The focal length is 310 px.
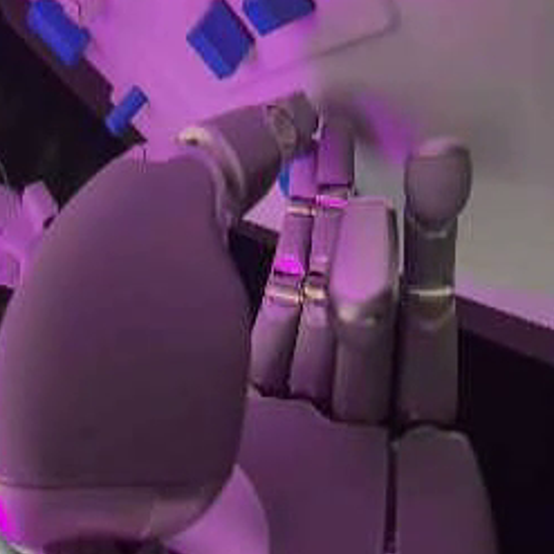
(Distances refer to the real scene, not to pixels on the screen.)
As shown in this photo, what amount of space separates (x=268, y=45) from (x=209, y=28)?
24 millimetres

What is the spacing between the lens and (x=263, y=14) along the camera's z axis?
7.3 cm

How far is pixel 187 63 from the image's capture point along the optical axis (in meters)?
0.158

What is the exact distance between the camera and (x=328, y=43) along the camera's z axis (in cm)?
9.0

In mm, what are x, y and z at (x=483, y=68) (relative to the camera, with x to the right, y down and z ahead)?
(64, -45, 70)

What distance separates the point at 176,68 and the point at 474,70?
0.172 m

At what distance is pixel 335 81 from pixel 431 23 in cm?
4.7

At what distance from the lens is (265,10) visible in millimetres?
72

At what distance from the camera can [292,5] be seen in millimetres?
75

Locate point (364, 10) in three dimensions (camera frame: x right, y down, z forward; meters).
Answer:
(0.028, -0.060, 0.073)

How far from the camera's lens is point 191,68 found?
0.160m

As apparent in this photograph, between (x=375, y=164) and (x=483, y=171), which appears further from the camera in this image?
(x=375, y=164)

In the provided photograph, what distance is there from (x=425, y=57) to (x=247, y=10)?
0.057 m

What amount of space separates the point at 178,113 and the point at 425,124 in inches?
7.79

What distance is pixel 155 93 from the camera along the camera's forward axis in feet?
0.733

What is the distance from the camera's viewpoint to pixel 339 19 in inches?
3.13

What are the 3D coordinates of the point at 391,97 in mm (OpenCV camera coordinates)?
(44, -52, 102)

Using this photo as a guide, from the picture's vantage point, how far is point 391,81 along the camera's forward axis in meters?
0.095

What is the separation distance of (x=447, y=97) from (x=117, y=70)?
0.926 ft

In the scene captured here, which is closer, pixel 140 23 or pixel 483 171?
pixel 483 171
